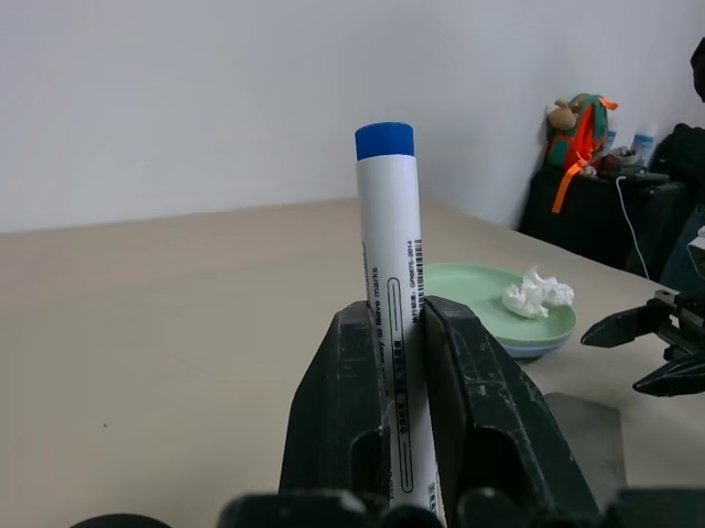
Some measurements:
I'd like the distance from the camera to the marker located at 388,231. Answer in a sentence.
Its depth is about 9.1cm.
Now find how far the point at 412,196 is from the point at 621,407. Answer in a sentence.
My estimate is 35.6cm.
Give me the depth of the point at 390,311. Answer in a sentence.
I'd estimate 9.1cm.
Now determine: the point at 563,175 or the point at 628,440, which is farther from the camera? Answer in a sentence.
It's the point at 563,175.
In the actual world, the point at 628,440 is how far from the marker located at 388,231? Tell me briefly.
32.8cm or so.
Let me know the depth of the point at 621,407. Tell me briefly.
35.1cm from the camera.
Which one is closer to the lens, the point at 412,196 or the point at 637,161, in this image? Answer in a sentence.
The point at 412,196 is closer.
How far is the point at 416,458 from where the picture was taken? Answer in a sentence.
I'd say 9.4cm.
